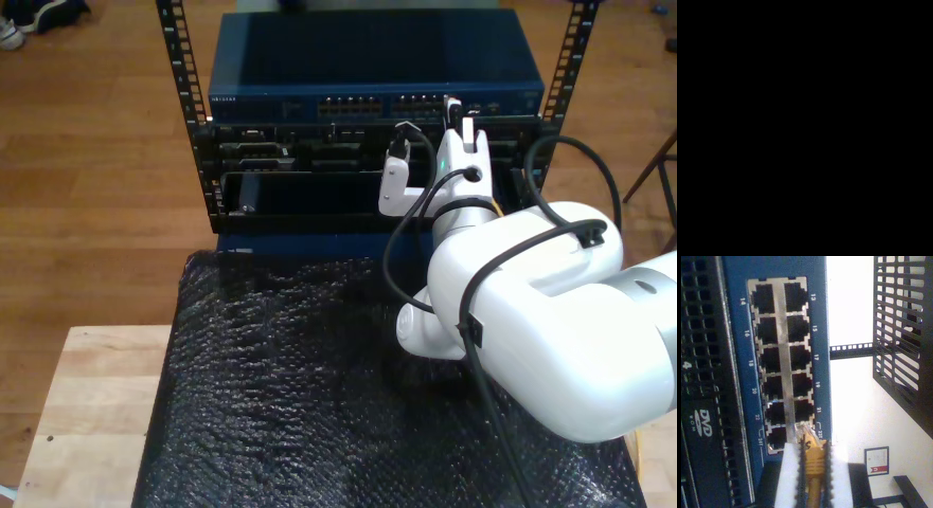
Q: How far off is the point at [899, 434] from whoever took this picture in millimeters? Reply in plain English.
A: Maybe 4559 mm.
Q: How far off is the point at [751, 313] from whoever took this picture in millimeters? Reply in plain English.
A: Maybe 146 mm.
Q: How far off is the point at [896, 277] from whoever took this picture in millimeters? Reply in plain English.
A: Maybe 458 mm.
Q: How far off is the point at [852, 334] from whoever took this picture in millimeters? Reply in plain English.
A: Maybe 2464 mm.
